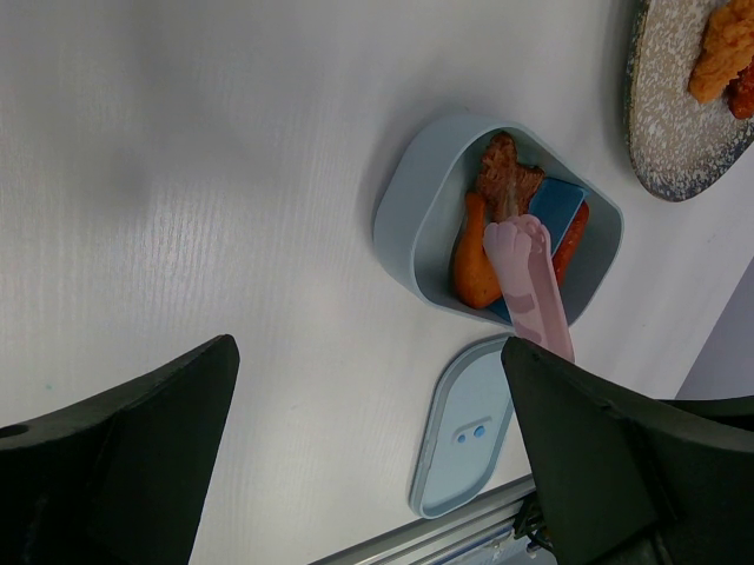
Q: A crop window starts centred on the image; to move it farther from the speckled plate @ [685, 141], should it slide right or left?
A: Left.
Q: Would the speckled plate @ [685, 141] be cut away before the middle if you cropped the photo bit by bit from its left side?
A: No.
